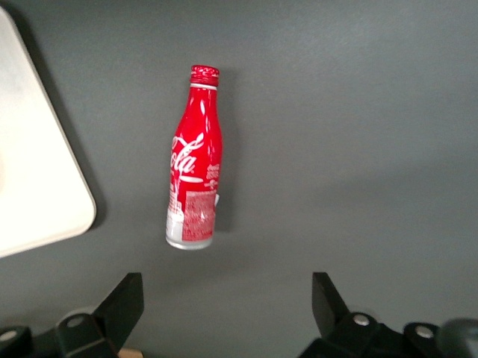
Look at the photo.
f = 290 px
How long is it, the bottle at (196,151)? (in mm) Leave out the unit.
185
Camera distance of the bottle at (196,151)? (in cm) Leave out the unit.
28.0
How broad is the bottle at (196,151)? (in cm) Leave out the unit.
5.0
